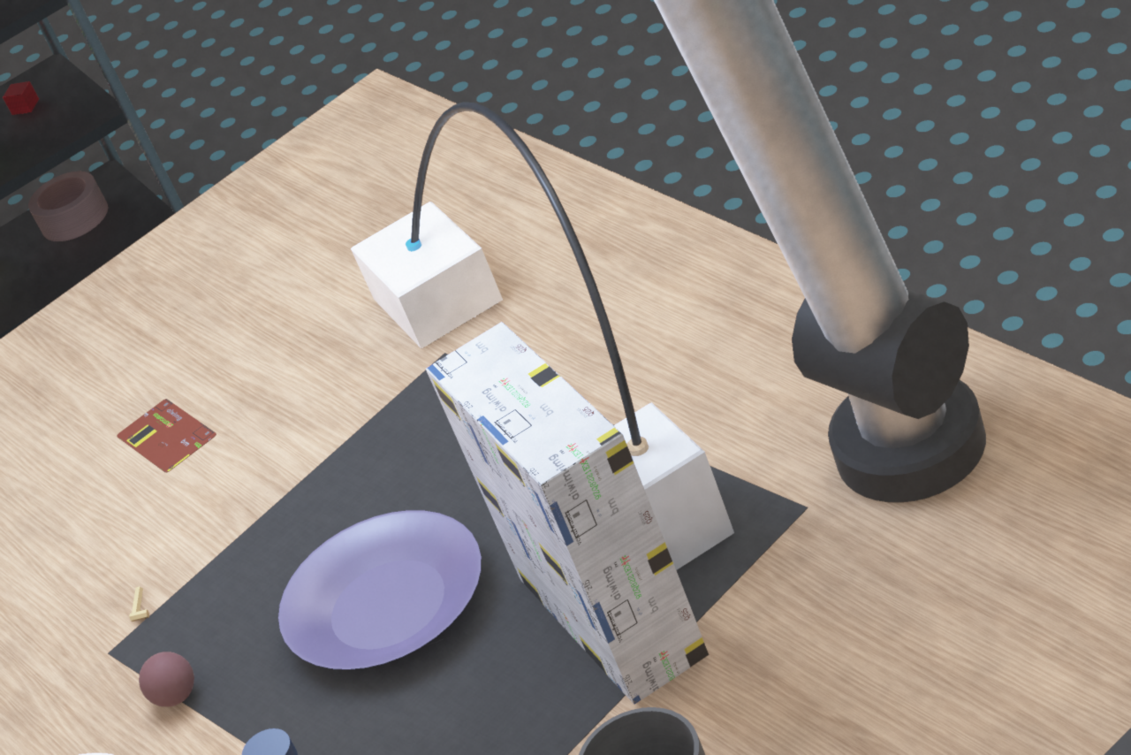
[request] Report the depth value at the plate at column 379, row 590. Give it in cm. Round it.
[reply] 175
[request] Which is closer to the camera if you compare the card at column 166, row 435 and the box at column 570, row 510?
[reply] box
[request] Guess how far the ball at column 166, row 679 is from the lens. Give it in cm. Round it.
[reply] 171
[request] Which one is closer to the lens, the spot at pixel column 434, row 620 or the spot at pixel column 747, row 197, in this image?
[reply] spot at pixel column 434, row 620
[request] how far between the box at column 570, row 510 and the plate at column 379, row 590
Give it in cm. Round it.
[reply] 31
